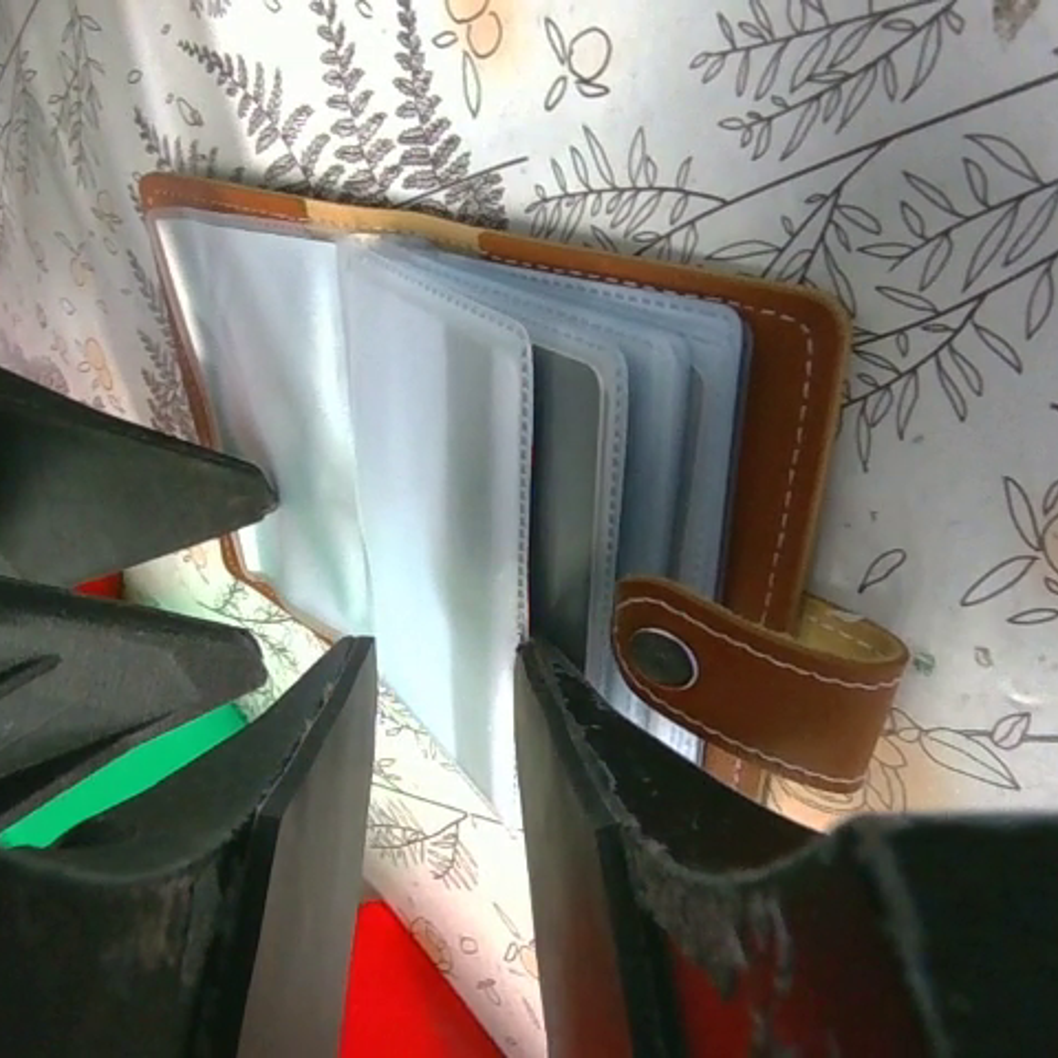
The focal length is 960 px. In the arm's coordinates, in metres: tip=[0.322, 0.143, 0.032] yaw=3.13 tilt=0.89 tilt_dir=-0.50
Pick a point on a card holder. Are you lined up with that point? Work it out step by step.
Card holder: pixel (759, 666)
Going straight down, the gripper lands at: (485, 633)
Offset right in the picture ≈ 0.046 m
Offset up in the picture ≈ 0.016 m (measured in the arm's xy plane; from this camera angle, the point appears below the landing spot)
Picture right, in the arm's axes = (cos(yaw), sin(yaw)) = (cos(3.13), sin(3.13)) = (-1.000, 0.012)
Picture up, in the arm's axes = (-sin(yaw), cos(yaw)) = (-0.012, -1.000)
Move = offset right · picture right + offset up · picture up = 0.046 · (-1.000, 0.012) + 0.016 · (-0.012, -1.000) = (-0.046, -0.015) m
Target = tip + move = (0.322, 0.143) + (-0.046, -0.015) = (0.276, 0.128) m
Distance to move = √((-0.046)² + (-0.015)²) = 0.048 m
Lined up (within 0.02 m)? 0.048 ≥ 0.02, so no
